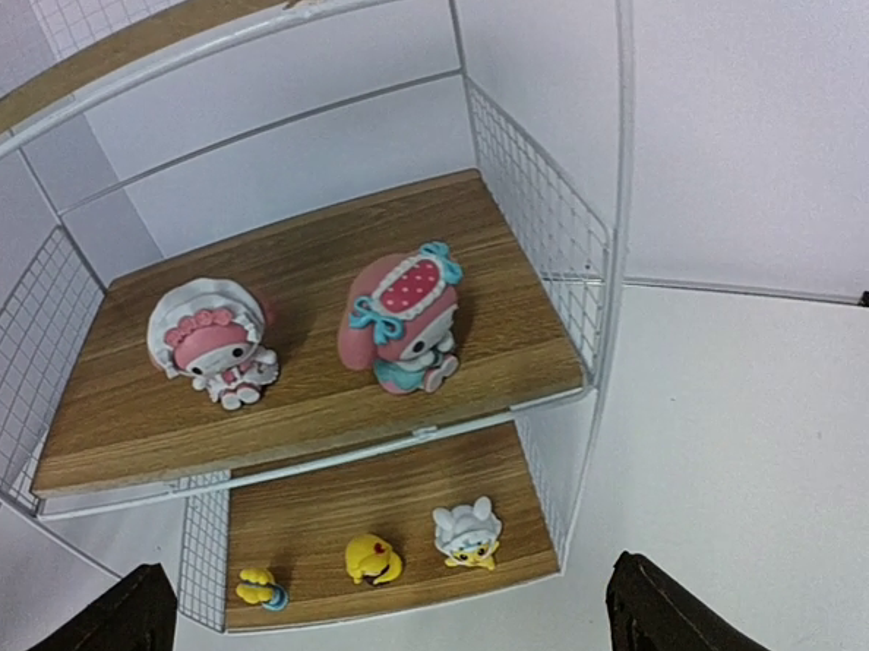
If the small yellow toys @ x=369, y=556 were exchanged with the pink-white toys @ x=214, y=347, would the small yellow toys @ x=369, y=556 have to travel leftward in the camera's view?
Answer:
Yes
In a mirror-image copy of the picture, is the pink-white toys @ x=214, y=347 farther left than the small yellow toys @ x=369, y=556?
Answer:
No
